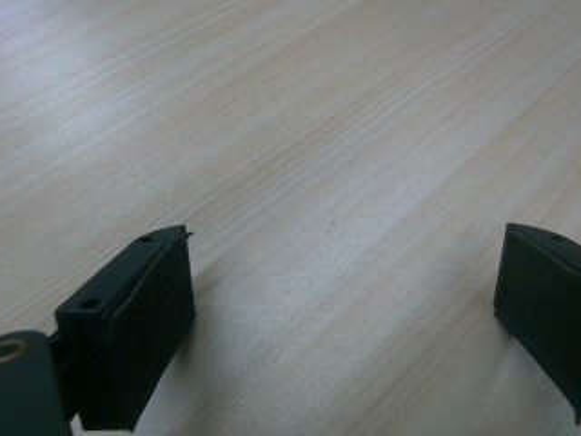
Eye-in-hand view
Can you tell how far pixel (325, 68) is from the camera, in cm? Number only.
14.9
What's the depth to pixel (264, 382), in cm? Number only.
9.8
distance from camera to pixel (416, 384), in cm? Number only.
9.5
